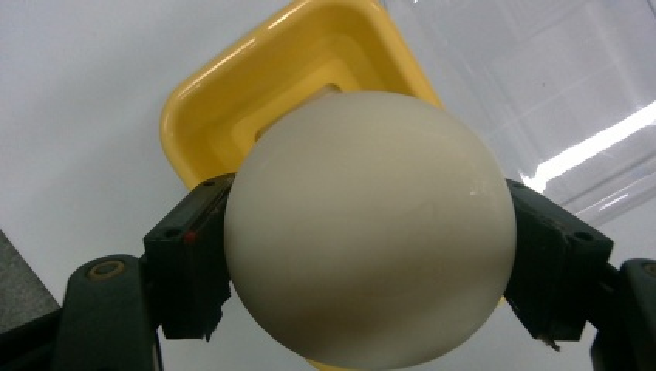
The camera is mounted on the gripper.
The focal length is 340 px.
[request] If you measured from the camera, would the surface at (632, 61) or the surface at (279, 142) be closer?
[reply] the surface at (279, 142)
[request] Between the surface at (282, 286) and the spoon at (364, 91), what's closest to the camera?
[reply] can't see any spoon
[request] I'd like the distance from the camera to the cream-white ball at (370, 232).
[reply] 71 millimetres
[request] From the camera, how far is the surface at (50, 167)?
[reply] 166 millimetres
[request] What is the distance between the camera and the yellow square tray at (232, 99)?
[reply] 133 millimetres
